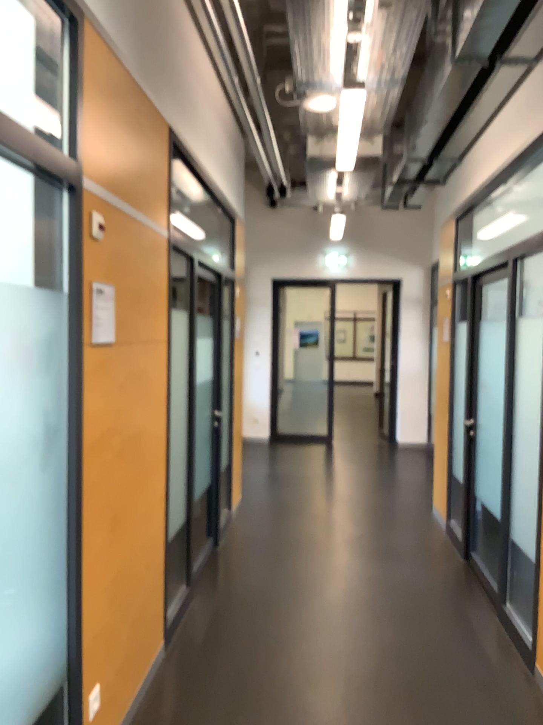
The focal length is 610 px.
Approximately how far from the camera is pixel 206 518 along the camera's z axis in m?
4.41

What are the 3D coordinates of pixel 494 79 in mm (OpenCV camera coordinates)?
(1283, -1570, 3490)

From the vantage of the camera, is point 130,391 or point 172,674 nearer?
point 130,391

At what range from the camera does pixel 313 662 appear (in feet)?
9.80

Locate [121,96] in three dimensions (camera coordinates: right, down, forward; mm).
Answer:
(-563, -976, 2312)

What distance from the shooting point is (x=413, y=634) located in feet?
10.7

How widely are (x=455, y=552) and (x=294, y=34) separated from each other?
3617 millimetres

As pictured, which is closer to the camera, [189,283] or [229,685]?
[229,685]

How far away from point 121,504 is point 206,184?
7.48 feet

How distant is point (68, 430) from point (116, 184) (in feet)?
3.07

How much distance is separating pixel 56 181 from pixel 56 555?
3.67 feet

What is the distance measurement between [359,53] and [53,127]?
221 centimetres

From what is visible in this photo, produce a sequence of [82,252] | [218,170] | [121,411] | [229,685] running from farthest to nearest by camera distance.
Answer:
[218,170]
[229,685]
[121,411]
[82,252]

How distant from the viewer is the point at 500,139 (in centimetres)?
363

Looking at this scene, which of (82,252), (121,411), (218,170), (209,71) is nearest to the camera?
(82,252)

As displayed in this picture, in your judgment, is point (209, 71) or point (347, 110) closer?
point (209, 71)

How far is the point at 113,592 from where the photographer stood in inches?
90.0

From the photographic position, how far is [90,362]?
2037 millimetres

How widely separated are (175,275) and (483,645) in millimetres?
2674

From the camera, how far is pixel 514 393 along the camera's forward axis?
331cm

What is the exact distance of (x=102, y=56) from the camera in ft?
6.88

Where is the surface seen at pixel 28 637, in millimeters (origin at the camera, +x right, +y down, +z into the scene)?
(-666, 776, 1680)

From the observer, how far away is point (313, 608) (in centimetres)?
354
